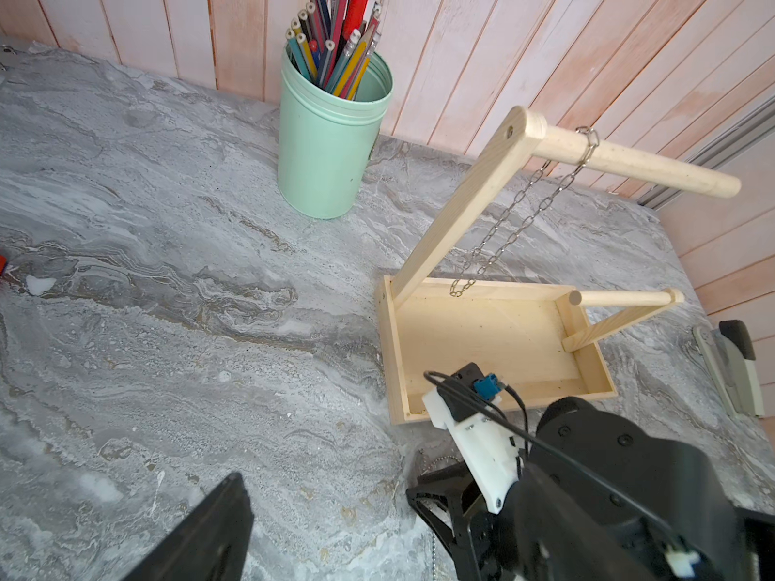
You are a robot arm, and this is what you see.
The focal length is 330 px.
Q: can u tell if the pen cup at (330, 128) is left or right of gripper
A: Left.
Q: How far should the end effector advance along its axis to be level with the pen cup at (330, 128)?
A: Around 11.2 in.
